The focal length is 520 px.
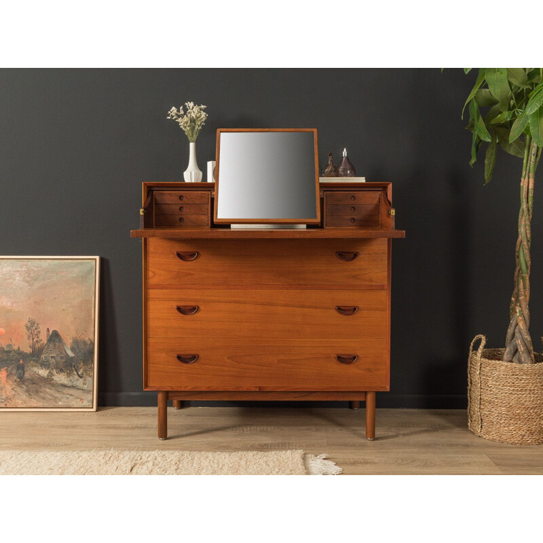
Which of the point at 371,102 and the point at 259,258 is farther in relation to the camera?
the point at 371,102

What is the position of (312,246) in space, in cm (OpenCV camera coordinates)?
(21, -13, 271)

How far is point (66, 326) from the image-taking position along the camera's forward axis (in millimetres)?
3314

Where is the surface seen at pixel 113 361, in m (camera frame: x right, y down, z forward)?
(-1.01, 0.58, 3.36)

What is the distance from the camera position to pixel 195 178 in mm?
3053

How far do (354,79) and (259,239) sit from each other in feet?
4.31

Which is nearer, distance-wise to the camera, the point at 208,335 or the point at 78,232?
the point at 208,335

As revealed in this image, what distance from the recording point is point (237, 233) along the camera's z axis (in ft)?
8.23

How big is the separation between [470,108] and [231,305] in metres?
1.68

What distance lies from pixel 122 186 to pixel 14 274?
34.7 inches

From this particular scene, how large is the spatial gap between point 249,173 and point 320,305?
2.66ft

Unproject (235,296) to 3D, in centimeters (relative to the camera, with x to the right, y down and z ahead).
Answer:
(-19, 13, 271)

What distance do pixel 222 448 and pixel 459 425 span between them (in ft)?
4.58

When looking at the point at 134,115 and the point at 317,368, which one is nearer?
the point at 317,368

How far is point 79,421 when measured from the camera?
310cm

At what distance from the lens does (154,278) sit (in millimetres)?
2695

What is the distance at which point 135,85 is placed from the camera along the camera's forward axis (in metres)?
3.28

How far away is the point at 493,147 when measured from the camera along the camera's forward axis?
287 centimetres

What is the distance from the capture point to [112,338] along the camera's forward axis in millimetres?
3357

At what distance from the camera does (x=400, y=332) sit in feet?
10.9

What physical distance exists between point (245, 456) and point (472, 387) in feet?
4.33
